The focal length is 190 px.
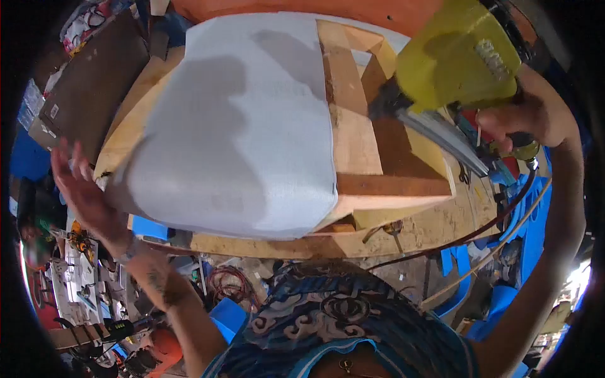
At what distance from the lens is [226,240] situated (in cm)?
53.2

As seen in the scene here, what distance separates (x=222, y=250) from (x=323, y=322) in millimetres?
429

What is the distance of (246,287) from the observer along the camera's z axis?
1.218 metres

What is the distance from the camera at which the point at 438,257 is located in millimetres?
1381

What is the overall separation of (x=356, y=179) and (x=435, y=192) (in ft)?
0.350

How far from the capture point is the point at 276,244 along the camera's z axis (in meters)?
0.556

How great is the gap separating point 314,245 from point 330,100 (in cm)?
44.7

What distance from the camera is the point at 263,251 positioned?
539 millimetres

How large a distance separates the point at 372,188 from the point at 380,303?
0.179 metres

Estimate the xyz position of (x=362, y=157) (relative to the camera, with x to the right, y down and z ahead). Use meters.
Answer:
(0.058, -0.031, 0.190)

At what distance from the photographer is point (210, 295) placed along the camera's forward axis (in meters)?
1.174

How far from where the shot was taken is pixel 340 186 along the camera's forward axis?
17.8cm

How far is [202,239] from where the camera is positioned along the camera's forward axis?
525 mm

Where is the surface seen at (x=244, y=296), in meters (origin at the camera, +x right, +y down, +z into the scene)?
(-0.450, 0.794, 1.206)

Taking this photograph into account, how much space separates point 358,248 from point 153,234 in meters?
0.674

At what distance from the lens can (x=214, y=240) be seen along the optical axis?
53.0 cm

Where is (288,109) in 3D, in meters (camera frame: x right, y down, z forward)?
(-0.018, -0.077, 0.180)

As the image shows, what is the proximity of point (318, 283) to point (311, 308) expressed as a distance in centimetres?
8.3
